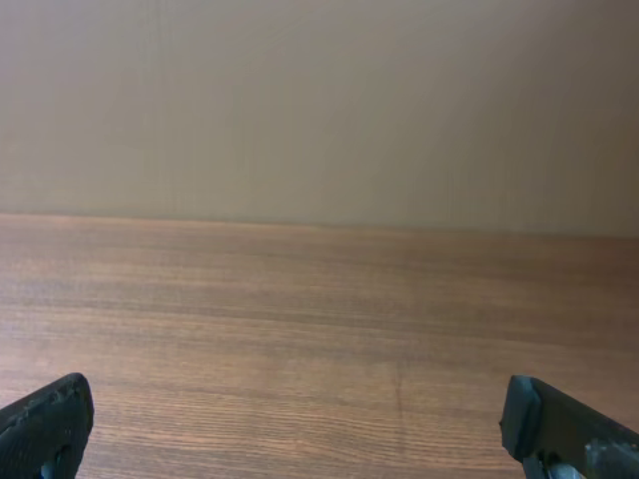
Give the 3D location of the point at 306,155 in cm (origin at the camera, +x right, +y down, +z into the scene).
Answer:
(-1.8, -11.6, 59.4)

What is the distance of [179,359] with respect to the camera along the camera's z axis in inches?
14.53

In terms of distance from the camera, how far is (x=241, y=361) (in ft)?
1.216

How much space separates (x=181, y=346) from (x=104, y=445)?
108mm

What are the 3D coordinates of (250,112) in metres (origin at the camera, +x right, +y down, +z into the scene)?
(-0.092, -0.169, 0.571)

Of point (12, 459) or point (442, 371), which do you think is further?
point (442, 371)

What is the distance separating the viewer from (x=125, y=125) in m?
0.584

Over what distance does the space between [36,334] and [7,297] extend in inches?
3.46

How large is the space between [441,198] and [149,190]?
421 mm

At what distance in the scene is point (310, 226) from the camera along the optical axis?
628 mm

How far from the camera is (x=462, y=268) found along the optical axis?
0.534m

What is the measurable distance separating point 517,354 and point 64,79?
629 millimetres

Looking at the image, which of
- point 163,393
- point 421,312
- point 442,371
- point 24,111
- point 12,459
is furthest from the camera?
point 24,111

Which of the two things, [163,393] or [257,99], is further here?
[257,99]

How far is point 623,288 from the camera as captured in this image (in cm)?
50.1

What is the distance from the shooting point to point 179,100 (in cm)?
56.7

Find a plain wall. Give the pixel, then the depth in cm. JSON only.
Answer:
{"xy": [310, 108], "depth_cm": 56.6}

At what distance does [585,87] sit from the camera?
54.4 centimetres
